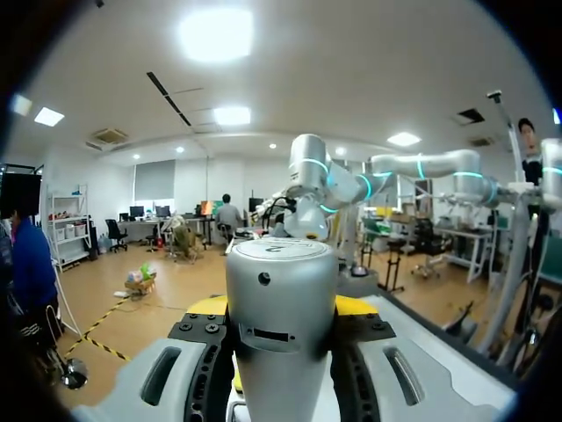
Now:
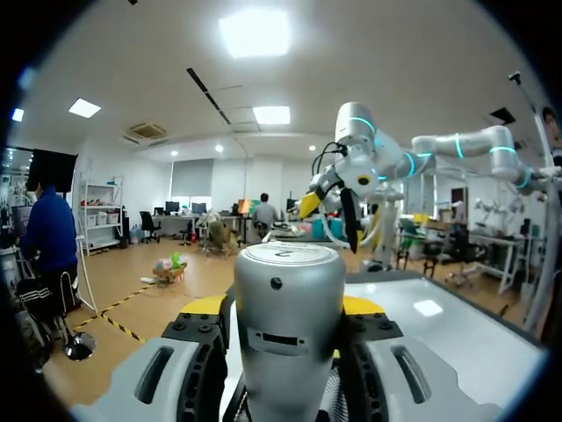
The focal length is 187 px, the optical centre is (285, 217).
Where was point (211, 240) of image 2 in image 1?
[176, 245]
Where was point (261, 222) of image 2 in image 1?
[224, 224]
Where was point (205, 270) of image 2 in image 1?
[174, 277]
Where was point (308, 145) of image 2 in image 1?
[269, 143]
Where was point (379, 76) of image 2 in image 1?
[344, 77]
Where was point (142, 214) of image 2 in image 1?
[108, 222]
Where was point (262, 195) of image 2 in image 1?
[225, 196]
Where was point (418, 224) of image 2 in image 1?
[381, 217]
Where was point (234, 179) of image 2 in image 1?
[196, 180]
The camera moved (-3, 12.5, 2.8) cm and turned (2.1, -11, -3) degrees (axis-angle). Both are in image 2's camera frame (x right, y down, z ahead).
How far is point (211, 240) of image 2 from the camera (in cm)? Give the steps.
Same point in image 1: (176, 245)
Lens distortion: too large to triangulate
Estimated depth ≈ 361.7 cm
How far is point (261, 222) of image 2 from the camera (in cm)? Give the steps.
Same point in image 1: (224, 224)
Lens distortion: small
Without the rotation = (224, 224) rotated by (-2.1, 11, 3) degrees = (261, 228)
Shift in y = 228 − 222 = 6 px, too small to triangulate
Estimated depth ≈ 405.8 cm
